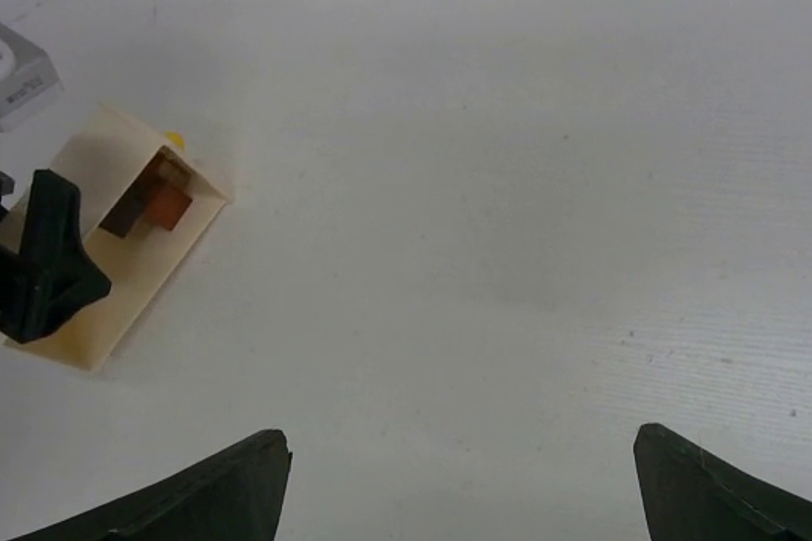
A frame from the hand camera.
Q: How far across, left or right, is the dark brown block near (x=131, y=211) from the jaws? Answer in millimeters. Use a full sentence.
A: Laterally, the dark brown block near (x=131, y=211) lies away from the gripper tips by 248 millimeters to the left.
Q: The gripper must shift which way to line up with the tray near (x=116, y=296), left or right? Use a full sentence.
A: The lateral correction needed for the tray near (x=116, y=296) is to the left.
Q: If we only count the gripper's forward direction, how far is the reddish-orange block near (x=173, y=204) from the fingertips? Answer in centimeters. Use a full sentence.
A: Along the gripper's pointing direction, the reddish-orange block near (x=173, y=204) lies ahead of the fingertips by 29.4 centimeters.
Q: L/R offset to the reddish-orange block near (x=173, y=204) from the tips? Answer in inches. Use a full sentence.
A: Laterally, the reddish-orange block near (x=173, y=204) lies away from the gripper tips by 8.7 inches to the left.
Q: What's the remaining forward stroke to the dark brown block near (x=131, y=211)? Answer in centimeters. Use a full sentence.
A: Counting only the direction the gripper points, the dark brown block near (x=131, y=211) is ahead of the jaw tips by 28.5 centimeters.
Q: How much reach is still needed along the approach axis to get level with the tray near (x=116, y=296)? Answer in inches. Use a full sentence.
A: Ignoring sideways offset, the tray near (x=116, y=296) is ahead of the fingertips along the gripper's axis by 9.5 inches.
